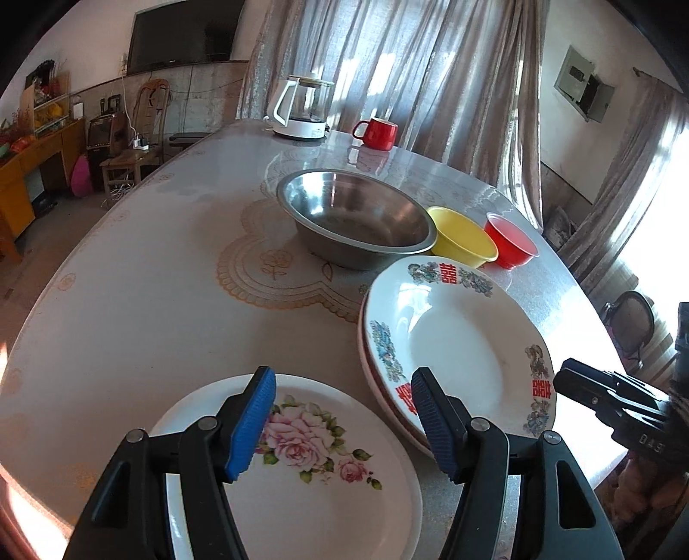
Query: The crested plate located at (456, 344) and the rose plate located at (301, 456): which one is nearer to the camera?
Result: rose plate
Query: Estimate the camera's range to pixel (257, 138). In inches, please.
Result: 20.2
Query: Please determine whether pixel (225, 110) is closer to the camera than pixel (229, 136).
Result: no
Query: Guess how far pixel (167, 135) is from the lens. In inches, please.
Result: 55.9
